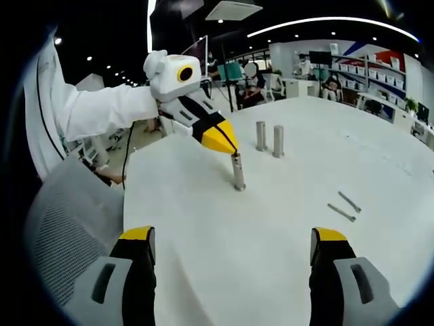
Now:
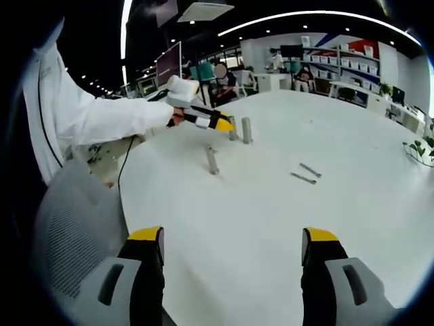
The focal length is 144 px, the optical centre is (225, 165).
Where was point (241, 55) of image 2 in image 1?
[269, 58]
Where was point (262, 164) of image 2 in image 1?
[294, 187]
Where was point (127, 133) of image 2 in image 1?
moved
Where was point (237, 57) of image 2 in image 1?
[266, 60]
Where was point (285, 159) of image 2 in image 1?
[321, 183]
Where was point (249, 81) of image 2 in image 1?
[277, 86]
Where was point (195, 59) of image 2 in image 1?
[223, 58]
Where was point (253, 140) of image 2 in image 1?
[284, 154]
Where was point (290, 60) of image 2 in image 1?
[319, 67]
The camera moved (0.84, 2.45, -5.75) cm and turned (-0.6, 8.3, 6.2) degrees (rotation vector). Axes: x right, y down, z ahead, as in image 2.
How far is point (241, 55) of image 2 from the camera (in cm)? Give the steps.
Same point in image 1: (269, 58)
Lens distortion: too large to triangulate
Depth by eye ≈ 430.7 cm
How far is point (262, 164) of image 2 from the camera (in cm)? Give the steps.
Same point in image 1: (294, 187)
Lens distortion: too large to triangulate
Depth by eye ≈ 28.2 cm
